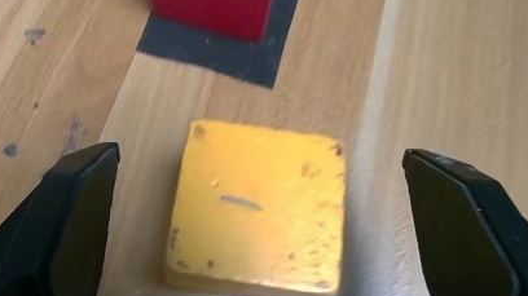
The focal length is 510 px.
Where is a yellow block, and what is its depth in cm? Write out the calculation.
Pixel: (259, 203)
Opposite edges: (177, 202), (343, 220)
Size in pixels = sqrt((343 - 177)**2 + (220 - 202)**2) = 167 px
Real size ~ 3.8 cm
Distance from the camera = focal length * real size / size in pixels = 510 * 3.8 / 167 = 11.6 cm
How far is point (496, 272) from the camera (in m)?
0.083
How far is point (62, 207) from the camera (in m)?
0.087
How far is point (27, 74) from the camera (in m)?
0.168
